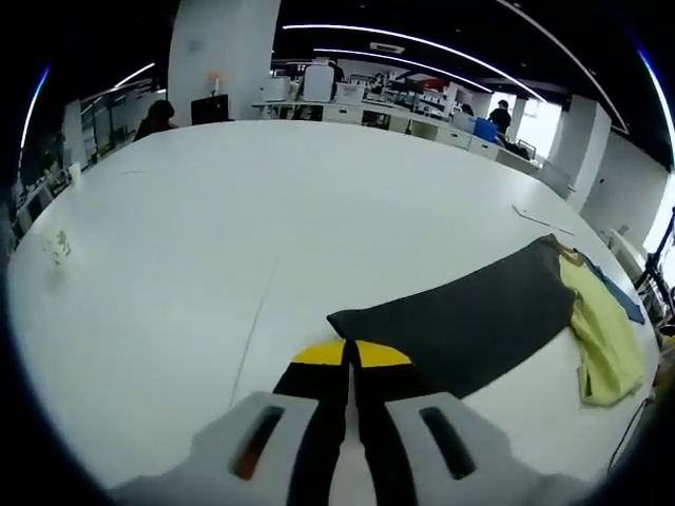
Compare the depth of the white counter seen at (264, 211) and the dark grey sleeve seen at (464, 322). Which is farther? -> I'd go with the white counter.
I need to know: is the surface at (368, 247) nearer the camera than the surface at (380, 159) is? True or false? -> True.
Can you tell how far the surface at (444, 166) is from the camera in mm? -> Maybe 541 mm.
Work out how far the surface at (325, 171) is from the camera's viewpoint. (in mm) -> It's about 383 mm away.
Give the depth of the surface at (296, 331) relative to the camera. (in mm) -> 149 mm from the camera.
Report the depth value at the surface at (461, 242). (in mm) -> The camera is 262 mm from the surface at (461, 242).
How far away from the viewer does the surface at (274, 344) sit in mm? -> Estimated at 138 mm.
